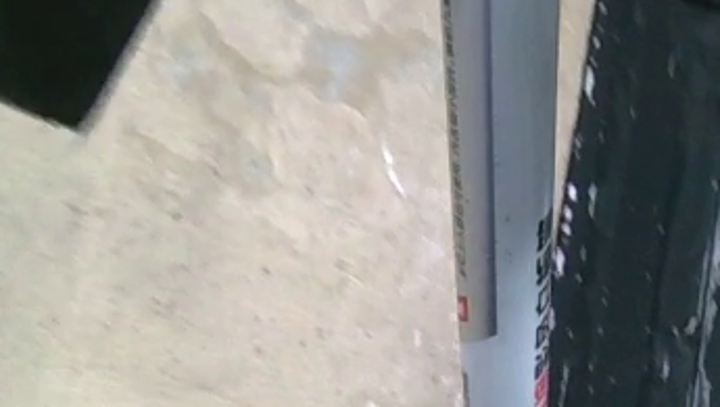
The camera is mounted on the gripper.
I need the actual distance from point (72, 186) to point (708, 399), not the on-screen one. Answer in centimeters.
22.0 centimeters
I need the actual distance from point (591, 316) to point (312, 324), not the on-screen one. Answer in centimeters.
9.7 centimeters
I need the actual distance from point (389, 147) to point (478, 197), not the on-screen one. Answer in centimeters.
22.1 centimeters
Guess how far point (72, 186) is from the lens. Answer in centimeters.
28.6 centimeters
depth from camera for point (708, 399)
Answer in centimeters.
30.6 centimeters
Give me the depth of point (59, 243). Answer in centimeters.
28.2 centimeters
